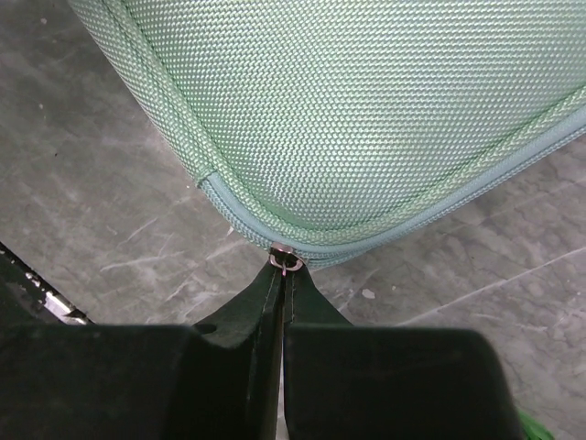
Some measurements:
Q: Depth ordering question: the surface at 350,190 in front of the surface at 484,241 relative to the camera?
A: yes
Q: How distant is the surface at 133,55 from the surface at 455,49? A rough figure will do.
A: 4 in
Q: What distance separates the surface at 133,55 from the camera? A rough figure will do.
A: 5 in
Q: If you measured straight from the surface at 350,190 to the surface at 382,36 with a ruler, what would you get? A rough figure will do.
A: 2 in
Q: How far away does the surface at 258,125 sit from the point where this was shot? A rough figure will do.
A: 5 in
